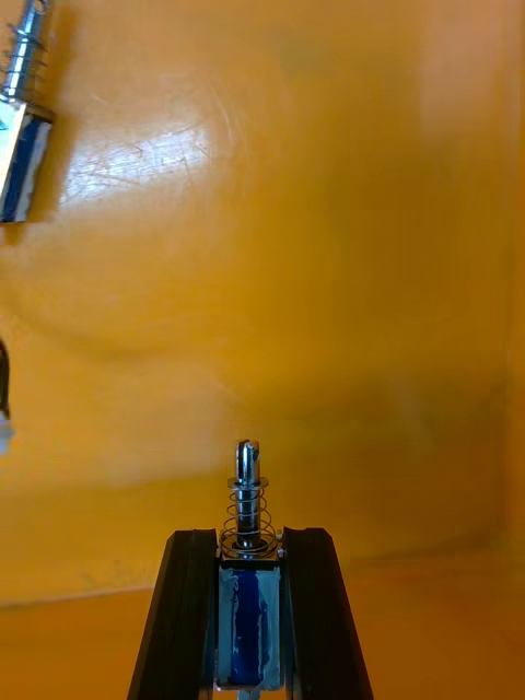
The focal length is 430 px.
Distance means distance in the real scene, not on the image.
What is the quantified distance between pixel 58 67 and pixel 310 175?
6.9cm

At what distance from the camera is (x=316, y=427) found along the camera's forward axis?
0.471 feet

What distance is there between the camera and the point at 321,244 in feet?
0.399

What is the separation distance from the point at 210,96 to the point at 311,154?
0.029 meters

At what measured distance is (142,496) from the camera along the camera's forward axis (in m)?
0.154

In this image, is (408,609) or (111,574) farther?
(111,574)

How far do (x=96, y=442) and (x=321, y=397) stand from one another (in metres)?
0.077

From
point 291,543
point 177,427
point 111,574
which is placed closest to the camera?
point 291,543

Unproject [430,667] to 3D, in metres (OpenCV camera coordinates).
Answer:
(0.055, 0.101, 0.130)

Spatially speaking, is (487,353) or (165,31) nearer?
(165,31)

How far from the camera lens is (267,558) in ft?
0.311

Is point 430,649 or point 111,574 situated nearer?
point 430,649

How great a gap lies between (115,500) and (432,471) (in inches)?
4.48

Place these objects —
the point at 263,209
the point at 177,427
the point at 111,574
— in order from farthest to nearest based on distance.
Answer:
1. the point at 111,574
2. the point at 177,427
3. the point at 263,209

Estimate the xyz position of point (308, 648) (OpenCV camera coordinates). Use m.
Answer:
(0.009, 0.050, 0.069)

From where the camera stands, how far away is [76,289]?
126 millimetres

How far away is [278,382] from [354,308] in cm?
3.3

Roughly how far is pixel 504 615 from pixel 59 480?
15.7cm

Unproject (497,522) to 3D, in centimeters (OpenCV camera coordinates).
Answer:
(9.1, 6.8, 15.8)

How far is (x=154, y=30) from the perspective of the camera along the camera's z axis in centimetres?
10.3

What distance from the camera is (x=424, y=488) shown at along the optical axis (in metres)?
0.153

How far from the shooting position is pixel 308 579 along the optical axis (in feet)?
0.275

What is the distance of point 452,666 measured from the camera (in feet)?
0.424
